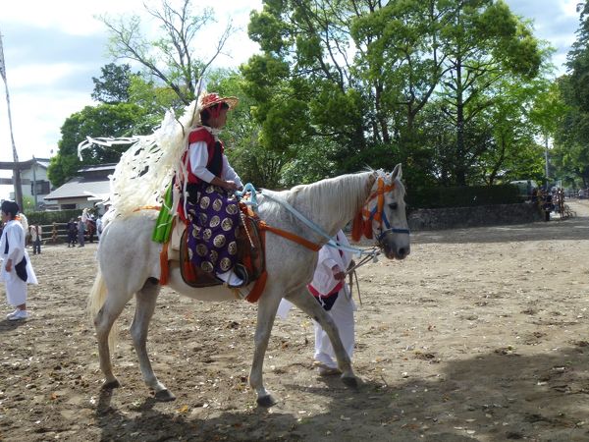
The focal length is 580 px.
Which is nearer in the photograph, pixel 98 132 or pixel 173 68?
pixel 173 68

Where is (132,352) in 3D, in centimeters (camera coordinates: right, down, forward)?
(-213, 172, 751)

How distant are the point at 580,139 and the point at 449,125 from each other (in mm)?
8871

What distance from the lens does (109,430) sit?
4854 mm

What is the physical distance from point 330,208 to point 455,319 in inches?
149

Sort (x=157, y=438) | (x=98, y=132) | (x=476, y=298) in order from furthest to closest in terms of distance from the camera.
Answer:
(x=98, y=132) > (x=476, y=298) > (x=157, y=438)

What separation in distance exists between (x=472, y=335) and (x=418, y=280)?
5.10 metres

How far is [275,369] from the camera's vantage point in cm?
640

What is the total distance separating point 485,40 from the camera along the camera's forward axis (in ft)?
94.7

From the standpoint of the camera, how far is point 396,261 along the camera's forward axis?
16.0 m

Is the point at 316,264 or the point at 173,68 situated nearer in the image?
the point at 316,264

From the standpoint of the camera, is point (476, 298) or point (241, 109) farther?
point (241, 109)

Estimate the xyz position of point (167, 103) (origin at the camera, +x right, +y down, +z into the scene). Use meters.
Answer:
(-8.73, -8.05, 39.42)

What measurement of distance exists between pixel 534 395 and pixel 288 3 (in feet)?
93.7

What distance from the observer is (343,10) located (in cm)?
3124

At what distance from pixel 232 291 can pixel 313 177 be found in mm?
26814

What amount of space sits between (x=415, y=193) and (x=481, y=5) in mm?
9806

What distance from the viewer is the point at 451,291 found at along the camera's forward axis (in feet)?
35.4

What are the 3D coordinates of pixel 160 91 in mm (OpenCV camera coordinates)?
(-9100, -8764, 38973)

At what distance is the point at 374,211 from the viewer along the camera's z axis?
17.9 ft

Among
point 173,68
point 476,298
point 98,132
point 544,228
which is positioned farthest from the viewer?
point 98,132

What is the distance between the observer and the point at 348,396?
5.46 meters

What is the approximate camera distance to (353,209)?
5633mm
